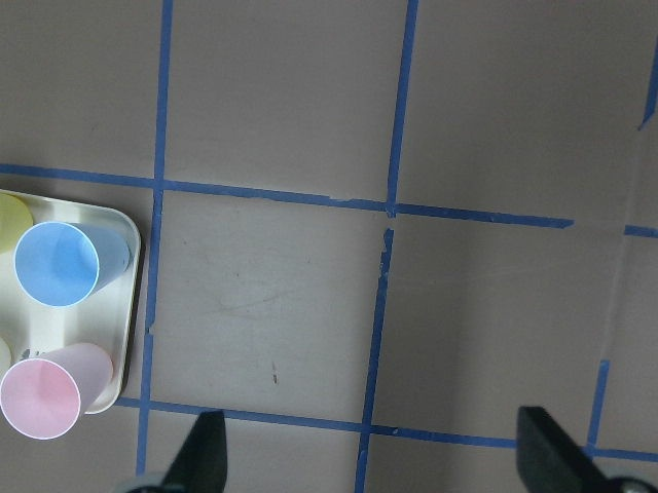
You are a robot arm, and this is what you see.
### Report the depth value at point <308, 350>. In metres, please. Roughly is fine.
roughly 0.51 m

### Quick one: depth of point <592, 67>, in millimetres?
roughly 467 mm

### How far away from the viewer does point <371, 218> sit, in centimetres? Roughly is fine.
roughly 49 cm

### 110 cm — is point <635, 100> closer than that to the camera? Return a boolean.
true

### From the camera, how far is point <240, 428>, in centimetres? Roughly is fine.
roughly 52 cm

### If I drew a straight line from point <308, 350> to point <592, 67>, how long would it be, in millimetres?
roughly 403 mm

